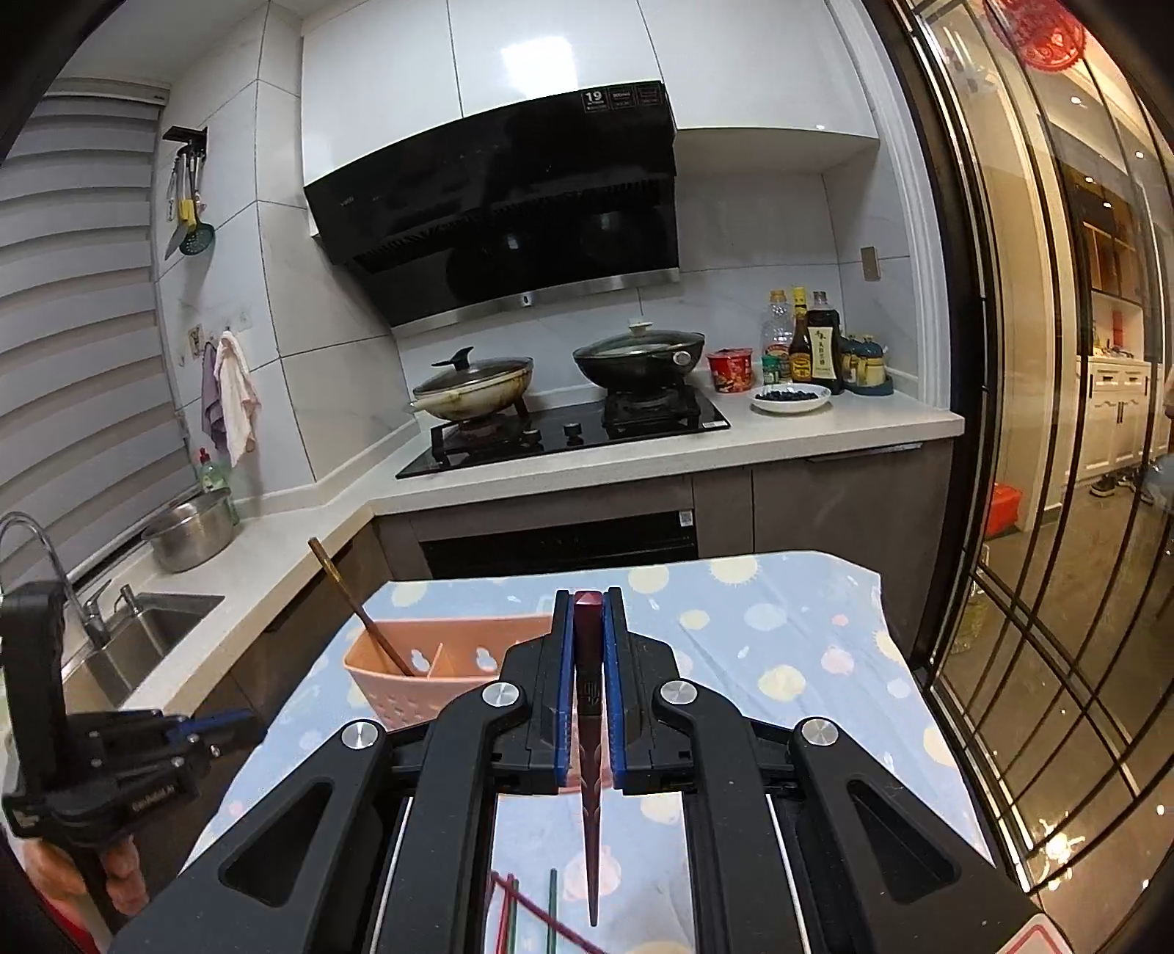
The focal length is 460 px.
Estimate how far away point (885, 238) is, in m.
0.839
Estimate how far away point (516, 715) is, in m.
0.074
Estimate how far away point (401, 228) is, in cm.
90.0
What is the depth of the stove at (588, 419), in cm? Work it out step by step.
Real size ≈ 70.7 cm
Edges: (431, 443), (710, 401)
Size in pixels = √((710 − 431)² + (443 − 401)²) = 282 px
Distance = focal length × real size ÷ size in pixels = 460 × 70.7 ÷ 282 = 115.3 cm
